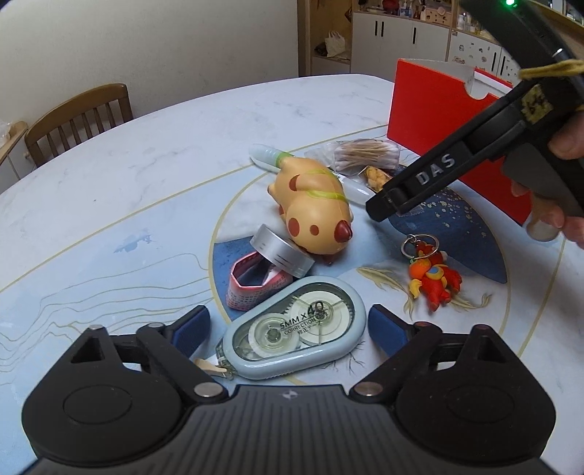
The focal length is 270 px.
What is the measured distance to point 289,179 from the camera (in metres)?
0.186

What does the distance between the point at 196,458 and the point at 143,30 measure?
1.214 m

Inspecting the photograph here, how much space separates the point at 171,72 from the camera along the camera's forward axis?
88.9 cm

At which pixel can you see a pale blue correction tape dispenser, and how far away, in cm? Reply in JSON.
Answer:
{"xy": [292, 333], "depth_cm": 14.1}

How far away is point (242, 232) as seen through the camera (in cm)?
21.2

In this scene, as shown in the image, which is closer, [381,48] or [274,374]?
[274,374]

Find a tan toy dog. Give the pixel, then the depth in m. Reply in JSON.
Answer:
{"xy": [314, 212], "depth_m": 0.167}

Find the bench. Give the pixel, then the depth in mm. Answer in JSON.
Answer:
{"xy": [146, 154], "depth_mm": 315}

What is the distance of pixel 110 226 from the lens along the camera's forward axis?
223 millimetres

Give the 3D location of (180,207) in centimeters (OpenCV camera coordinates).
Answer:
(-10.0, -3.3, 23.7)

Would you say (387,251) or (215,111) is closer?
(387,251)

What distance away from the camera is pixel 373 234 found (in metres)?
0.207

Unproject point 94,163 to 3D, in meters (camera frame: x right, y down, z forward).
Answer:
(-0.288, -0.118, 0.316)

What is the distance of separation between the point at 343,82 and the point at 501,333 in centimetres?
56.0

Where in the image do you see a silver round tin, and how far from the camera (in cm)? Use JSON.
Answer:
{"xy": [283, 250], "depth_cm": 15.2}

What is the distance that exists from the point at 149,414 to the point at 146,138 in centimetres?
40.4

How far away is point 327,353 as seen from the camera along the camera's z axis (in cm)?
13.4

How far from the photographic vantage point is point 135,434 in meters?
0.040

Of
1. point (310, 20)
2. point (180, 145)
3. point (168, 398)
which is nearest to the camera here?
point (168, 398)

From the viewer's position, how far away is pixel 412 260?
0.184m

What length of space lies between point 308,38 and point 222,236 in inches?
126.58

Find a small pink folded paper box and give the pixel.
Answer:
[252,281]
